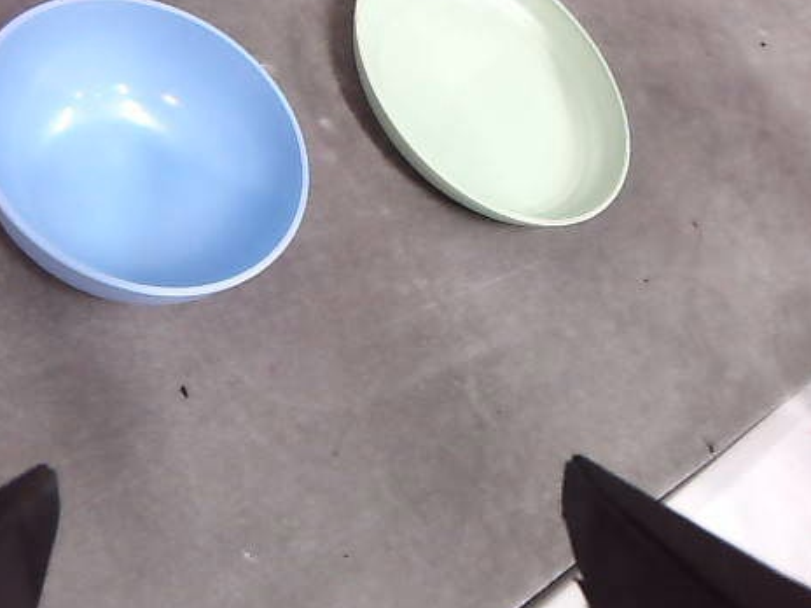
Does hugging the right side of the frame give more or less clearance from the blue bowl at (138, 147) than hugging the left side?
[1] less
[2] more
2

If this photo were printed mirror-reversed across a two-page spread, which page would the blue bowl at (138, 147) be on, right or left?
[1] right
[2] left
1

